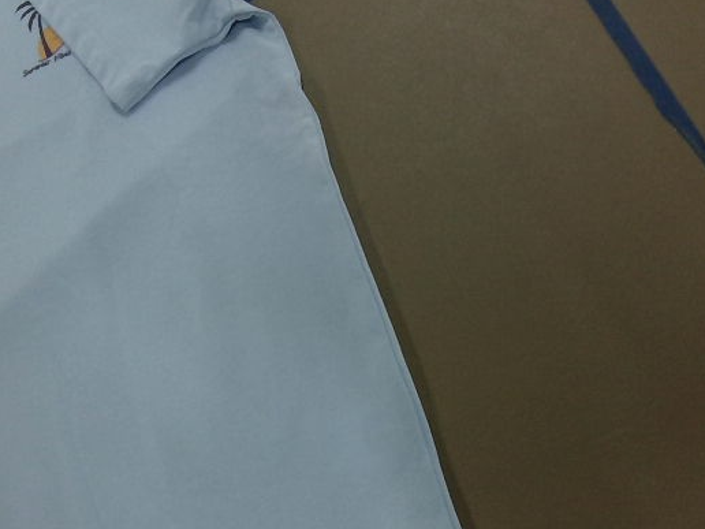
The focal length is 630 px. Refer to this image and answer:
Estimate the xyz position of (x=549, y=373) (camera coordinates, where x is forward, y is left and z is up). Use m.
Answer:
(0.298, -0.092, -0.051)

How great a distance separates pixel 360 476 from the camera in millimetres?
308

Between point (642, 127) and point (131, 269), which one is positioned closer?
point (642, 127)

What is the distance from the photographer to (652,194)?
0.998 feet

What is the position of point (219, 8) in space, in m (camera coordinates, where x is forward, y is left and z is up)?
(0.393, 0.083, 0.160)

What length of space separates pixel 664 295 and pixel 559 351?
0.053m

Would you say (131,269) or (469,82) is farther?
(131,269)

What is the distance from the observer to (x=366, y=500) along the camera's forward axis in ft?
1.000

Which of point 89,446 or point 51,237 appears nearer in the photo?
point 89,446

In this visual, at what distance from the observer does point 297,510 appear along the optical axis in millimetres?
313

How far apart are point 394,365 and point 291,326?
2.34 inches

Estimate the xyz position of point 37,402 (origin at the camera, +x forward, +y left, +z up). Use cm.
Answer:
(36.8, 18.7, -8.2)

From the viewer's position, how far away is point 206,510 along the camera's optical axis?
0.325 metres

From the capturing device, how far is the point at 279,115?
36.9 cm

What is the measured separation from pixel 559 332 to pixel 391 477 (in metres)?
0.105

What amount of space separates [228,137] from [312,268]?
0.100 meters

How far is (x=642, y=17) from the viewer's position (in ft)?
1.066

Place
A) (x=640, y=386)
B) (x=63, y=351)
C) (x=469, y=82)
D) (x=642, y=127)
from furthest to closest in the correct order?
(x=63, y=351) → (x=469, y=82) → (x=642, y=127) → (x=640, y=386)

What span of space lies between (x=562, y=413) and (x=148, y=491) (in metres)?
0.217

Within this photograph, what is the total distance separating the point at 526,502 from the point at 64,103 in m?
0.371

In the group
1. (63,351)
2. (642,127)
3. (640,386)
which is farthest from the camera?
(63,351)

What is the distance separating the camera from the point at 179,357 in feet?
1.147

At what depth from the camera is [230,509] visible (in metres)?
0.322
